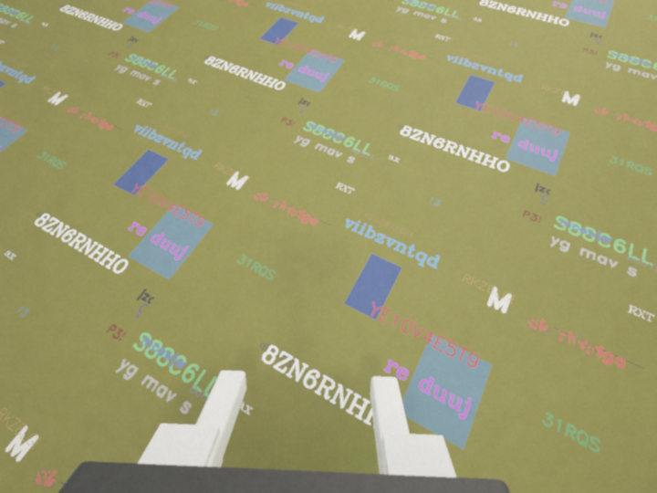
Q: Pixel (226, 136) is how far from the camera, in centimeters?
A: 30.7
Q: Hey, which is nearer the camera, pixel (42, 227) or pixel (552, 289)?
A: pixel (552, 289)
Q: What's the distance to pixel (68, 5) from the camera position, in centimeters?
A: 41.1
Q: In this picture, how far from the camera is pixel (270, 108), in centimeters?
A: 32.2
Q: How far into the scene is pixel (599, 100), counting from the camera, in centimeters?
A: 31.1
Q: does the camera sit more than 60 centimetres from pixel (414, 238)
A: Nope.
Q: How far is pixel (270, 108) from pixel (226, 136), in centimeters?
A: 4.8
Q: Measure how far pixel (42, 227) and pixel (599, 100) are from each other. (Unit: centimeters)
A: 46.9
